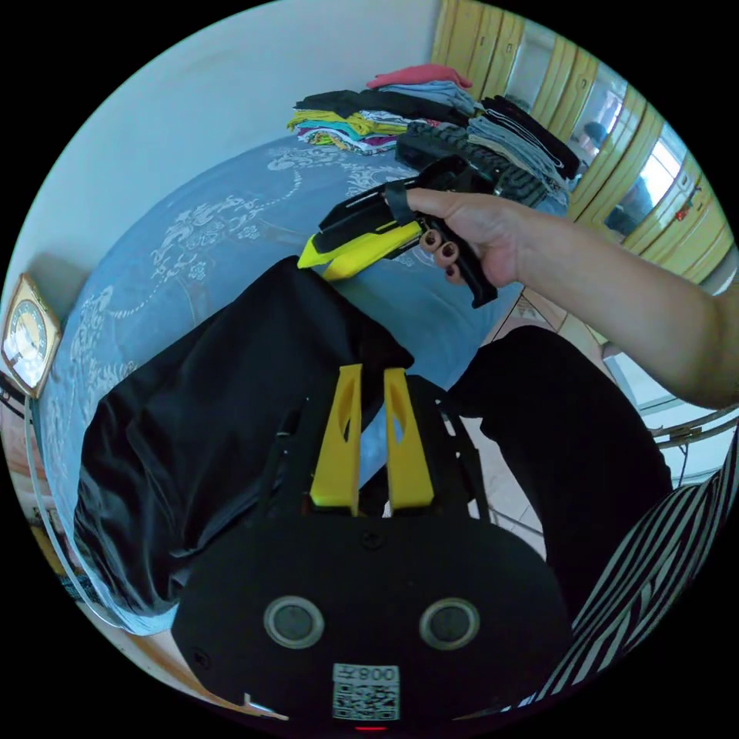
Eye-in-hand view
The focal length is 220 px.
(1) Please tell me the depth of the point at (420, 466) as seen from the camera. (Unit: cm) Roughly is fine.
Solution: 7 cm
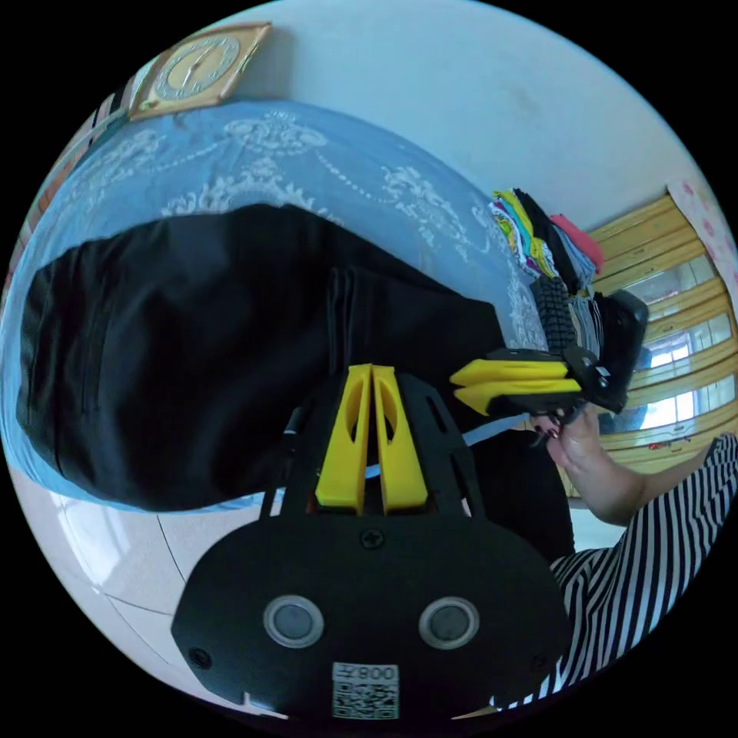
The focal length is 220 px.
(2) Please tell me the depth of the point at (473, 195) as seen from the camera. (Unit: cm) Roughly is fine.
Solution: 87 cm
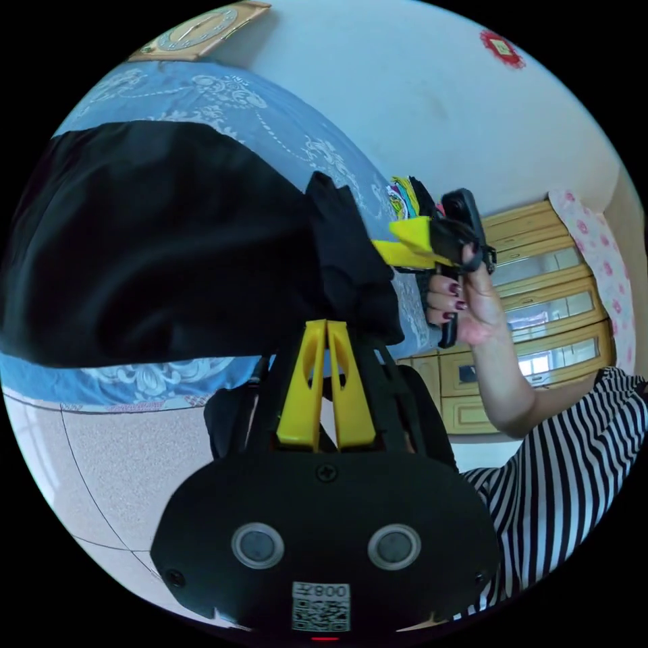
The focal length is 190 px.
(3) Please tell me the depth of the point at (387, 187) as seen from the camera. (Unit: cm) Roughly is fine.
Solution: 114 cm
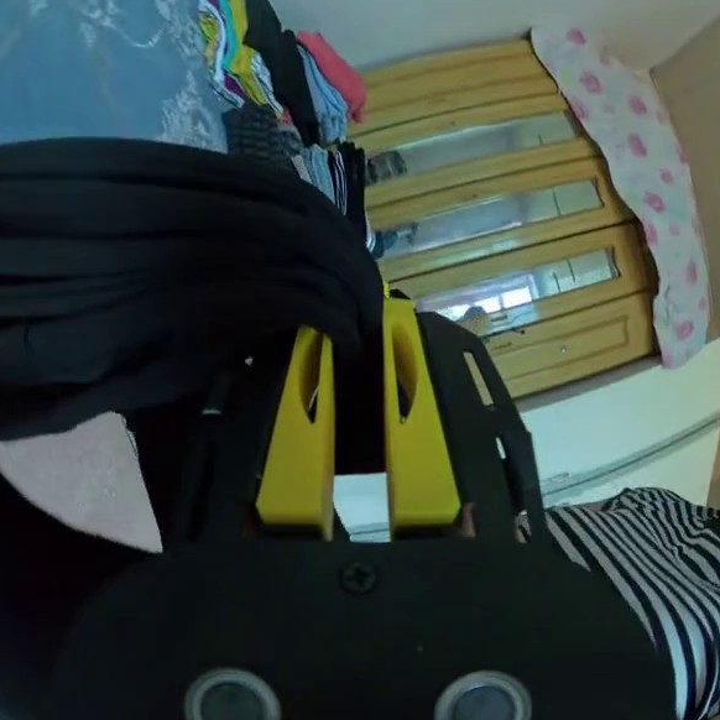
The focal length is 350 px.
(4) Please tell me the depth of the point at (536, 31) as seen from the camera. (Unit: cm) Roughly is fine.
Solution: 143 cm
